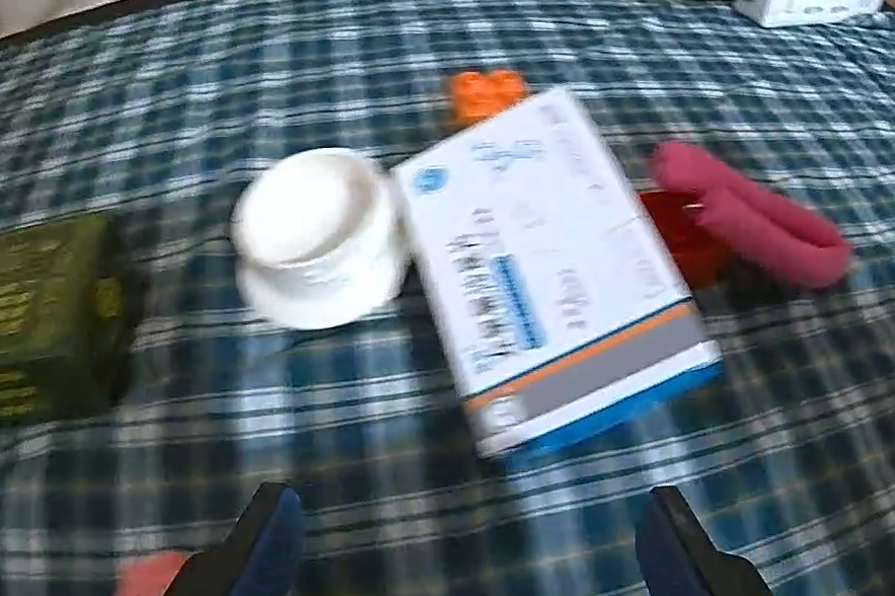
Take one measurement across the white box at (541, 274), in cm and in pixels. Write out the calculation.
Physical size: about 6.5 cm
Edges: (437, 325), (651, 223)
Size in the image = sqrt((651 - 437)^2 + (325 - 223)^2) = 237 px
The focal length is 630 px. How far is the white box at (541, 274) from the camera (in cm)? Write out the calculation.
Depth = focal length * physical size / size in the image = 630 * 6.5 / 237 = 17.3 cm
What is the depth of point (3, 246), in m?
0.174
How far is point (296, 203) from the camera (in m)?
0.196
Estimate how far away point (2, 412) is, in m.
0.156
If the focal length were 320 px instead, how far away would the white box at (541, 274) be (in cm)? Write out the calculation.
Depth = focal length * physical size / size in the image = 320 * 6.5 / 237 = 8.8 cm
